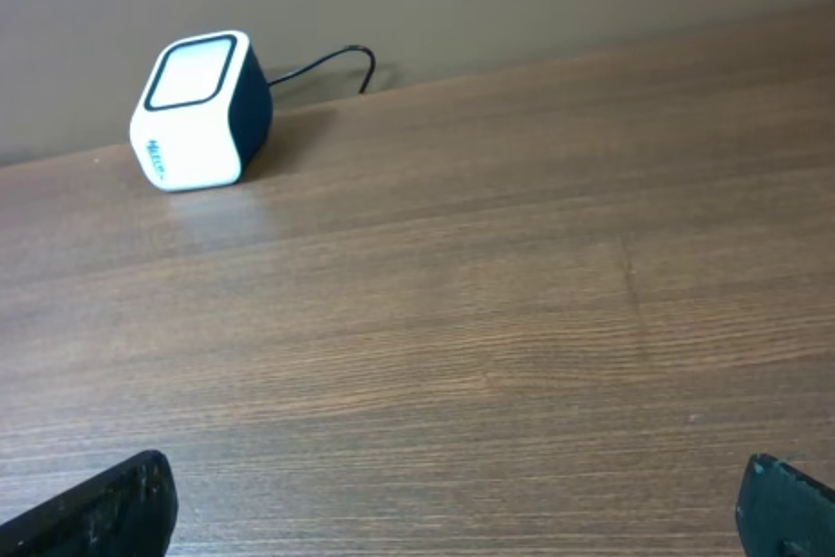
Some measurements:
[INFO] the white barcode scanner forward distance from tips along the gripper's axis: 383 mm
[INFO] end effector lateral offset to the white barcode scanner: 202 mm to the left
